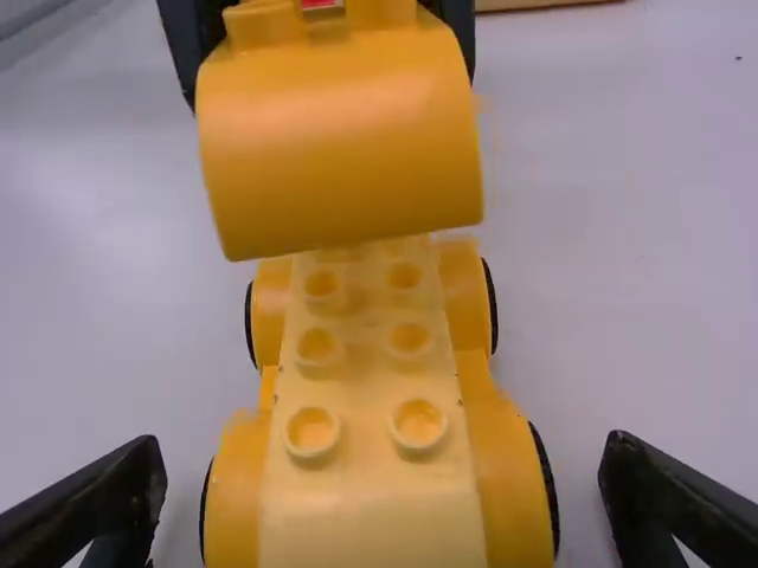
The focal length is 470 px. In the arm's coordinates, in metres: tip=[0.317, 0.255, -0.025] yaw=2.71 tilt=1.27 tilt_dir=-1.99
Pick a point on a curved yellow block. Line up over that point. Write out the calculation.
Curved yellow block: at (338, 142)
Spot straight below the gripper: (383, 459)
Error right in the image ≈ 0.000 m
Error up in the image ≈ 0.005 m
Image right, in the arm's axes = (cos(yaw), sin(yaw)) = (cos(2.71), sin(2.71)) = (-0.908, 0.418)
Image up, in the arm's axes = (-sin(yaw), cos(yaw)) = (-0.418, -0.908)
Move = error right × image right + error up × image up = 0.000 × (-0.908, 0.418) + 0.005 × (-0.418, -0.908) = (-0.002, -0.005) m
Goal = tip + move = (0.317, 0.255) + (-0.002, -0.005) = (0.315, 0.250) m
Distance to move = √((-0.002)² + (-0.005)²) = 0.005 m
Lined up before moving (within 0.02 m)? 0.005 < 0.02, so yes
